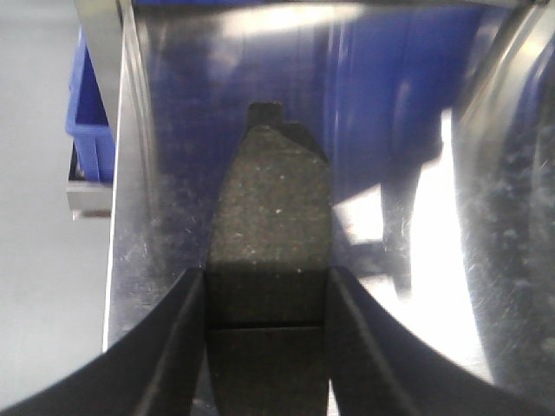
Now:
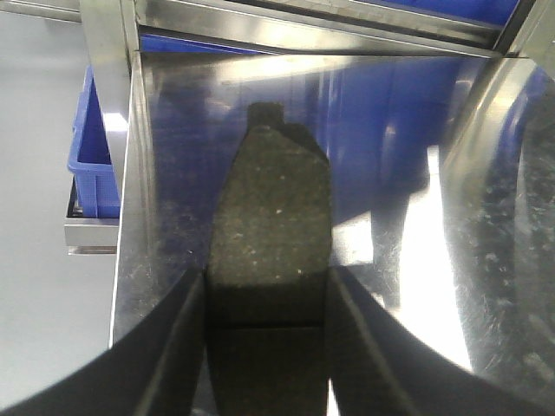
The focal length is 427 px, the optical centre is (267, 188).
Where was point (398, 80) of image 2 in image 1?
[415, 33]
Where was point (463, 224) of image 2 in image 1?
[481, 197]
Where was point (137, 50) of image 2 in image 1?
[129, 2]
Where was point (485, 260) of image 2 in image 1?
[503, 237]
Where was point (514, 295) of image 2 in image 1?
[533, 275]
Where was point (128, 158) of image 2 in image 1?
[121, 126]
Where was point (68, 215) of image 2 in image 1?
[70, 178]
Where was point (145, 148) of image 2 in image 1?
[140, 115]
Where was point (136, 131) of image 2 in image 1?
[130, 96]
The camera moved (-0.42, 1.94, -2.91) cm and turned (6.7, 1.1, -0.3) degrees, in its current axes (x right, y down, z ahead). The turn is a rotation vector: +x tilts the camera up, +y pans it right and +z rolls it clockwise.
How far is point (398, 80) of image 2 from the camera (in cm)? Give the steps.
In image 1: (415, 33)
Lens distortion: small
With the camera's turn undone = (415, 33) rotated by (-6.7, -1.1, 0.3) degrees = (402, 89)
Parallax in y = 89 - 80 = 9 px, too small to triangulate
Depth by eye ≈ 60.6 cm
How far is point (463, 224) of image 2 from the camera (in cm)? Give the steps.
In image 1: (481, 197)
Lens distortion: small
With the camera's turn undone = (481, 197) rotated by (-6.7, -1.1, 0.3) degrees = (473, 248)
Parallax in y = 248 - 224 = 24 px
Pixels from centre = 248 - 188 = 60 px
Depth = (focal length × move down - pixels from centre × move ahead) / parallax = (427 × 1.94 - 60 × (-2.91)) / 24 = (828.38 - (-174.6)) / 24 = 1002.98 / 24 = 41.8 cm
